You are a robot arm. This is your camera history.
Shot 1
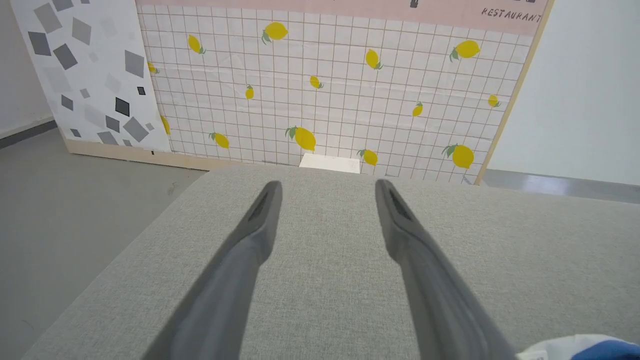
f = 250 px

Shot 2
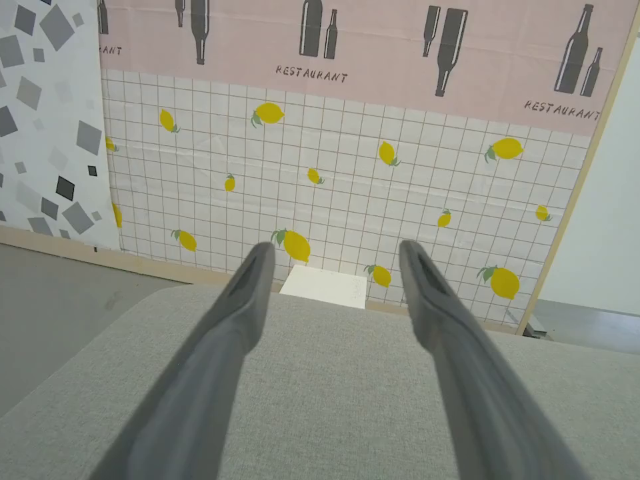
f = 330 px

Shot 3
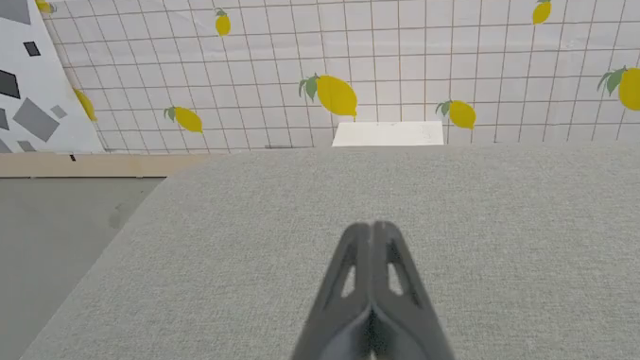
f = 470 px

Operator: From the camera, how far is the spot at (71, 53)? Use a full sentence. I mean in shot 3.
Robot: Seen from the camera, the spot at (71, 53) lies at a depth of 38.8 inches.
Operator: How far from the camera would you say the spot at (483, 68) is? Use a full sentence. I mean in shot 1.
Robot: The distance between the lens and the spot at (483, 68) is 28.8 inches.
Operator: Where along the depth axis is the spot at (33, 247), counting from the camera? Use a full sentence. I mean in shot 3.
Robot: The range from the camera to the spot at (33, 247) is 39.2 inches.
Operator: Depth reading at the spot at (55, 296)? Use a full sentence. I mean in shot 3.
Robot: The distance from the camera to the spot at (55, 296) comes out to 33.9 inches.
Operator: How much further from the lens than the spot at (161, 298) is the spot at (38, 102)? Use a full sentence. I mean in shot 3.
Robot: The difference in camera distance, the spot at (38, 102) minus the spot at (161, 298), is 29.4 inches.
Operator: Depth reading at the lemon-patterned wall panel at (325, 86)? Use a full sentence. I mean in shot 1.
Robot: The distance from the camera to the lemon-patterned wall panel at (325, 86) is 32.0 inches.
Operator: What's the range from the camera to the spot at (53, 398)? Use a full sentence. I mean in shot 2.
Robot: The distance between the lens and the spot at (53, 398) is 10.9 inches.
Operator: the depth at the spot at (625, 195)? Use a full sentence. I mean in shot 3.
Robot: The range from the camera to the spot at (625, 195) is 13.1 inches.
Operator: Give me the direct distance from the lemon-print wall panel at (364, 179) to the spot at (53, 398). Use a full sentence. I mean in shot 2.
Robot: The distance from the lemon-print wall panel at (364, 179) to the spot at (53, 398) is 28.2 inches.
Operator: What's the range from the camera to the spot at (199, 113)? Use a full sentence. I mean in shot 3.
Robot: From the lens, the spot at (199, 113) is about 40.1 inches away.
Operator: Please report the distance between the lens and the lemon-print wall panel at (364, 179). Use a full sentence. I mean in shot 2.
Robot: The image puts the lemon-print wall panel at (364, 179) at a depth of 32.7 inches.
